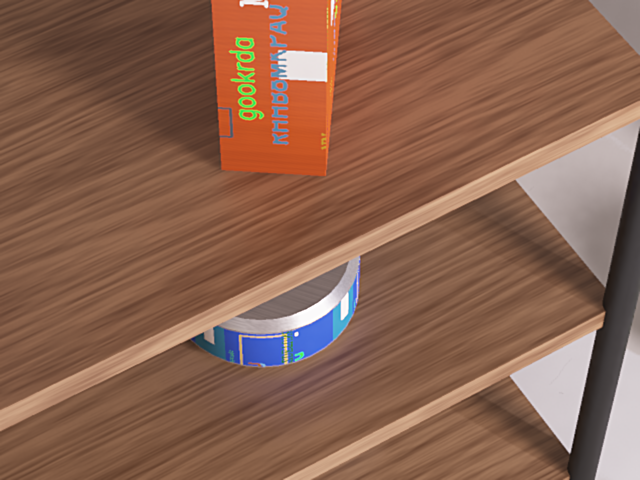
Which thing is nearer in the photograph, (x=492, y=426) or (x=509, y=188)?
(x=509, y=188)

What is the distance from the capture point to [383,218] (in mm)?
715

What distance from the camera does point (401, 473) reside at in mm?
992

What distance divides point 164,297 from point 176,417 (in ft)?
0.507

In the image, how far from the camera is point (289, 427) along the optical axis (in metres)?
0.835

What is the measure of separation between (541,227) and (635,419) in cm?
17.4

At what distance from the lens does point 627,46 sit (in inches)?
30.12

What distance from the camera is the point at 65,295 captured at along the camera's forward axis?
2.278 ft

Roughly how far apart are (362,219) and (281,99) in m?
0.056

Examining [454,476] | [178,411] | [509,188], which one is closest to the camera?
[178,411]

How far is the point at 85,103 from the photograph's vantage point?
0.747 meters

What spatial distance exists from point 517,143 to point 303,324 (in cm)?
14.3

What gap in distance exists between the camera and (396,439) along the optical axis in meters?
1.004

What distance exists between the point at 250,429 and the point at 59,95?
176 mm

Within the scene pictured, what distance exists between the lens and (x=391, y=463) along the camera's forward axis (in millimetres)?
995

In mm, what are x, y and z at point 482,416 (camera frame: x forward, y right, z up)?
(1012, 84, -92)

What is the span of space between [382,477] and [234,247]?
31.3cm

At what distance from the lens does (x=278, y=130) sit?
70.6 centimetres

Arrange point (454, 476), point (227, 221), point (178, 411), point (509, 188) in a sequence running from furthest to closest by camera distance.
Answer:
point (454, 476) → point (509, 188) → point (178, 411) → point (227, 221)

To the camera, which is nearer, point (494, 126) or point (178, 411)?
point (494, 126)

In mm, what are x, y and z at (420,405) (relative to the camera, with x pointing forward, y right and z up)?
(842, 43, -71)

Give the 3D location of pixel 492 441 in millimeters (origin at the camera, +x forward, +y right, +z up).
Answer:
(1003, 89, -104)
